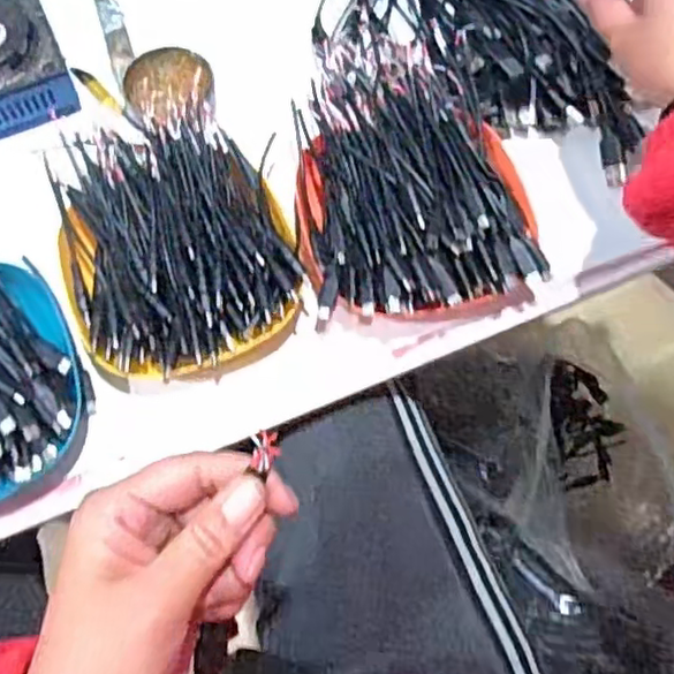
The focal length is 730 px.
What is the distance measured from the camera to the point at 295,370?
0.45 metres

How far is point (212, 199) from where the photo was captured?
0.44 metres

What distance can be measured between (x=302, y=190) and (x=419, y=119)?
86 mm

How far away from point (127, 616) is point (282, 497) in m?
0.07

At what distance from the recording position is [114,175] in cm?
43.4

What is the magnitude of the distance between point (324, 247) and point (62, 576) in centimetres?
23.1

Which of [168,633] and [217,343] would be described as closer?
[168,633]

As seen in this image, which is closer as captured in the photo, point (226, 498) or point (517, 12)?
point (226, 498)

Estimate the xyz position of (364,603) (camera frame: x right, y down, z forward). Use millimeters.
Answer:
(15, 157, 471)

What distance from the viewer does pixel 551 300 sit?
0.47 m

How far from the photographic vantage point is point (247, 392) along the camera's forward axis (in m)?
0.44

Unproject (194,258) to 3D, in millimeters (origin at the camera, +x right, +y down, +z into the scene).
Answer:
(-83, -45, 419)

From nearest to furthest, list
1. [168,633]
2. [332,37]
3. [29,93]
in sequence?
1. [168,633]
2. [29,93]
3. [332,37]

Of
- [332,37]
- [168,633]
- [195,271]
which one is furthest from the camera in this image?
[332,37]

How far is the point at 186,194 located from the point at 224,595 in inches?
9.20

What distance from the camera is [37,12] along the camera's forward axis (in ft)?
1.51

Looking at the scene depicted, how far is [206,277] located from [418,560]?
21.4 centimetres

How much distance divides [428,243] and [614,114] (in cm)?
17.3

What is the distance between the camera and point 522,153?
49.5 centimetres

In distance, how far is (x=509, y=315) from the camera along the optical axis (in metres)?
0.47

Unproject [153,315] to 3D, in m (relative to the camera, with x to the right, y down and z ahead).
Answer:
(-0.104, -0.013, 0.412)

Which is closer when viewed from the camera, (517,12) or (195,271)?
(195,271)

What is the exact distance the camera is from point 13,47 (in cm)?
45.5
